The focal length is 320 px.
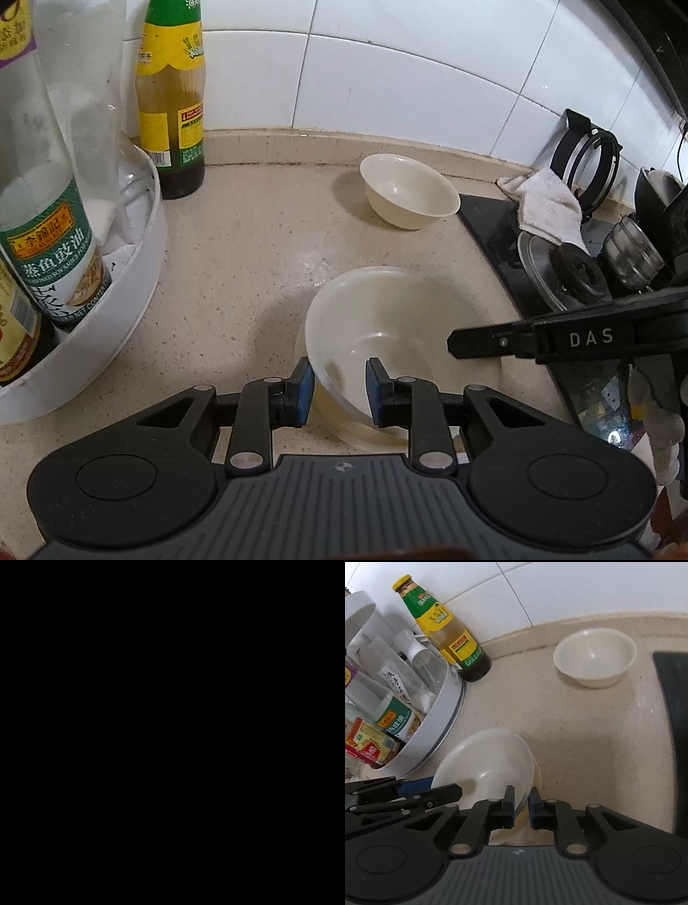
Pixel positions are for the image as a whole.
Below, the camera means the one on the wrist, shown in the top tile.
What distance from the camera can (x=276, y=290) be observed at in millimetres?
258

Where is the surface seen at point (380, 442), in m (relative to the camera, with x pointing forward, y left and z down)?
(0.149, -0.020, 0.077)

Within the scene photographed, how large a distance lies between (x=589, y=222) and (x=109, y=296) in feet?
2.59

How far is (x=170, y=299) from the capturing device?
22.9 cm

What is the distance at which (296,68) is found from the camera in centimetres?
29.5

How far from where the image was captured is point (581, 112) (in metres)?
0.41

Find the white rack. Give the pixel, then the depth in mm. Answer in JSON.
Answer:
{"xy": [138, 276], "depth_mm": 185}

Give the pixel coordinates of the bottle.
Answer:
(57,241)

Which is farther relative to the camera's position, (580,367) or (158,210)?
(580,367)

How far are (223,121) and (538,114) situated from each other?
0.49 metres

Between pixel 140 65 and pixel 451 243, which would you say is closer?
pixel 140 65

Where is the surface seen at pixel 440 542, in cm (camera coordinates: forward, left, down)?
(3.7, -1.6, 4.0)

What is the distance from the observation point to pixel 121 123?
16.9cm

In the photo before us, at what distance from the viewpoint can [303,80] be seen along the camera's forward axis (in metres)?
0.31

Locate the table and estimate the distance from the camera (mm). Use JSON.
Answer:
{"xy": [241, 259], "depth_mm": 269}

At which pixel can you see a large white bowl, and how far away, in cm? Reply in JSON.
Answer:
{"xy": [388, 327], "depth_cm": 21.8}

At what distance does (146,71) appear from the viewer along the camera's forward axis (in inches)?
7.27

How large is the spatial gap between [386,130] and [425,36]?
14.3 cm

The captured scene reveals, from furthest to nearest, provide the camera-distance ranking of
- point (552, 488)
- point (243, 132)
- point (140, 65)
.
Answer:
point (243, 132)
point (140, 65)
point (552, 488)

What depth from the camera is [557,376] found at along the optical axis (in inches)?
10.21

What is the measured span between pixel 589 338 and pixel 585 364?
256 millimetres
